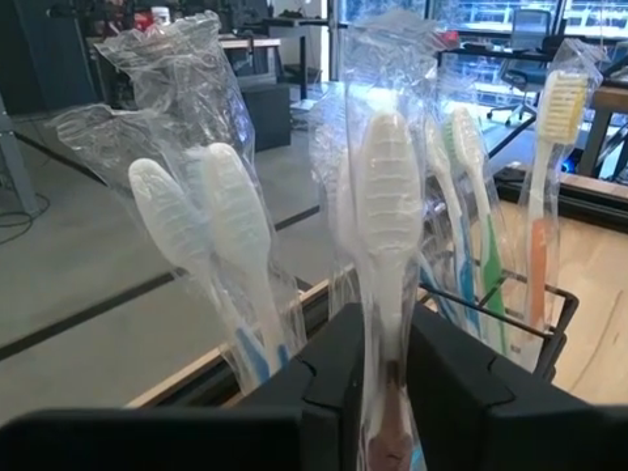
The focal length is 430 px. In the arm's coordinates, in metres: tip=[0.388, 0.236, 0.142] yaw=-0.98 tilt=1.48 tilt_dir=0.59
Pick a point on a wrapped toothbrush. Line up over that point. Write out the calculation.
Wrapped toothbrush: pixel (386, 209)
Going straight down, the gripper lands at: (385, 313)
Gap right in the image ~ -0.002 m
Gap up in the image ~ 0.001 m
Image right, in the arm's axes = (cos(yaw), sin(yaw)) = (cos(-0.98), sin(-0.98)) = (0.557, -0.830)
Image up, in the arm's axes = (-sin(yaw), cos(yaw)) = (0.830, 0.557)
Move = gap right * image right + gap up * image up = -0.002 * (0.557, -0.830) + 0.001 * (0.830, 0.557) = (0.000, 0.002) m
New position = tip + move = (0.388, 0.236) + (0.000, 0.002) = (0.388, 0.238) m
Distance to move = sqrt(0.000**2 + 0.002**2) = 0.002 m
Lined up before moving (within 0.02 m)? 0.002 < 0.02, so yes
